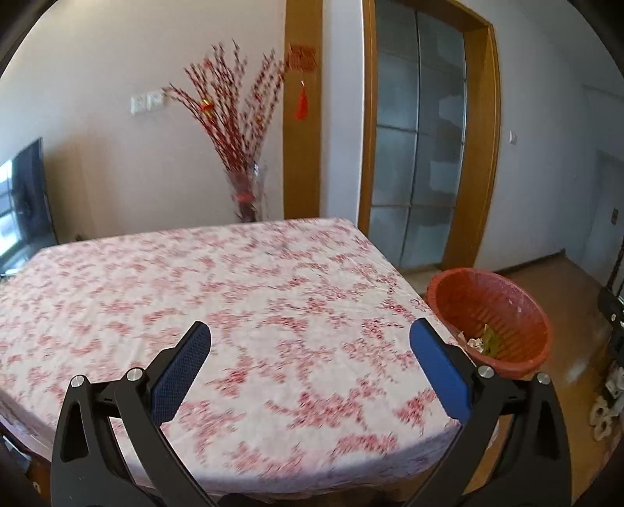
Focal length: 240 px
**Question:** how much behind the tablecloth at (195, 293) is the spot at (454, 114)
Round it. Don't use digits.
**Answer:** Ninety-two centimetres.

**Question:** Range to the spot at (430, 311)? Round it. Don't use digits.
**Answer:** Thirty-three centimetres.

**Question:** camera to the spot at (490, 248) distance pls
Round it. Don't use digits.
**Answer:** One hundred fifty-five centimetres.

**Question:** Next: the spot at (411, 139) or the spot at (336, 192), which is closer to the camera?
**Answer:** The spot at (336, 192).

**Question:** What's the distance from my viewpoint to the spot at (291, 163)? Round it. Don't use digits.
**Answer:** Ninety-seven centimetres.

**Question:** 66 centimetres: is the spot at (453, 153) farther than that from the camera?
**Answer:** Yes.

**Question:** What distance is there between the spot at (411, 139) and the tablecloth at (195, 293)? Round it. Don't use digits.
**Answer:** One hundred fifty-one centimetres.

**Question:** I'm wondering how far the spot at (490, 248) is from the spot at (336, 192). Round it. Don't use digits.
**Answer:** One hundred forty-two centimetres.

